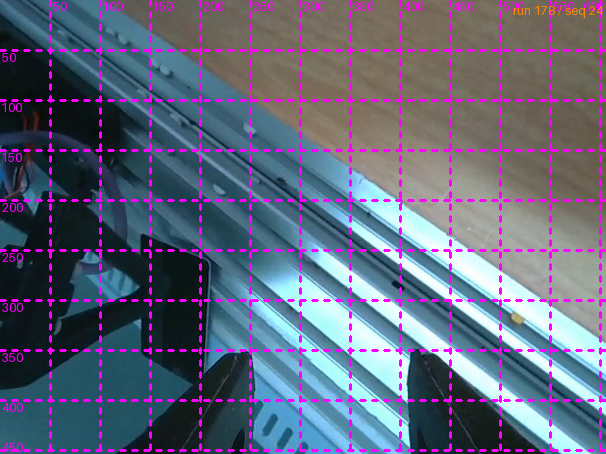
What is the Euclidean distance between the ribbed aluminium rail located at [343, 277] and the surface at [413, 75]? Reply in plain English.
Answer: Roughly 9.5 centimeters in a straight line.
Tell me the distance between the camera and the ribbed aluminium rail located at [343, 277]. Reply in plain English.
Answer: Roughly 21.5 centimeters.
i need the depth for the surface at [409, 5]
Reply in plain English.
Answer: It's 17.3 centimeters away.
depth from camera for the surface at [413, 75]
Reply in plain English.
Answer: Roughly 17.8 centimeters.
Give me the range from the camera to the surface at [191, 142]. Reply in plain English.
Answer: About 25.2 centimeters.
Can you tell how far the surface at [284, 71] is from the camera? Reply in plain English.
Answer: That's 21.0 centimeters.
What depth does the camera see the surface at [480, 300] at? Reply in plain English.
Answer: I'd say 19.1 centimeters.
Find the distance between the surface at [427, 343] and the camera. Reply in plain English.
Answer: The depth is 19.9 centimeters.
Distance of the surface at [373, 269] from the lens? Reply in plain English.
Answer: Depth: 21.3 centimeters.
